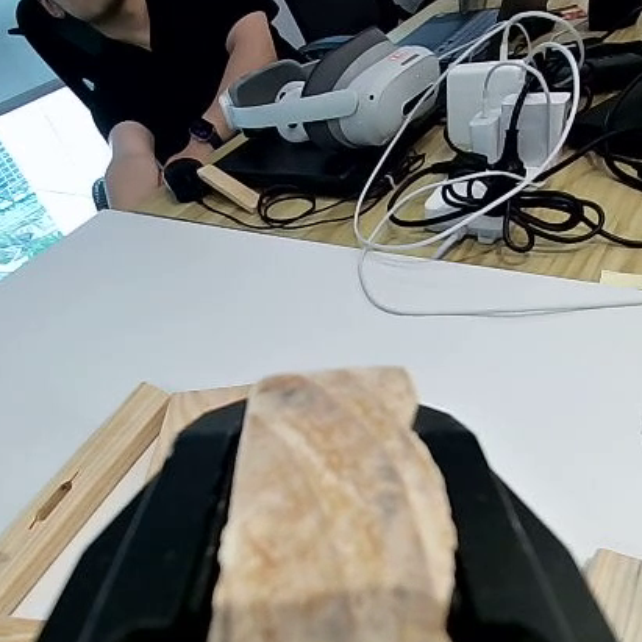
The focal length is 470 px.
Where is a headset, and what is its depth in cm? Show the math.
Location: (344, 102)
Edge pixels: (259, 129), (438, 64)
Span in pixels = √((438 − 259)² + (129 − 64)²) = 190 px
Physical span ≈ 22.6 cm
Depth = focal length × physical span / span in pixels = 470 × 22.6 / 190 = 55.9 cm
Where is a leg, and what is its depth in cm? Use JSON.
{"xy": [131, 161], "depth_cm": 77.8}
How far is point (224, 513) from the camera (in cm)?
6.4
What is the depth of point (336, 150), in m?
0.56
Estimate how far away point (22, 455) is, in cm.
35.4
